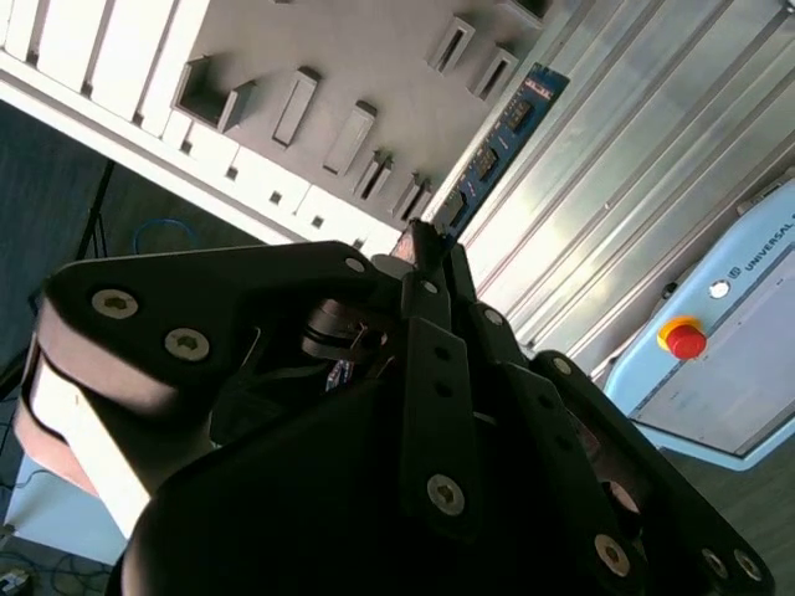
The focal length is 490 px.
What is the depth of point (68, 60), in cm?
35.7
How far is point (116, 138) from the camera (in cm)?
38.9
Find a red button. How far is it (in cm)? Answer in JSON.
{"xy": [686, 342], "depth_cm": 40.7}
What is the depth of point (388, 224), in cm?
41.3
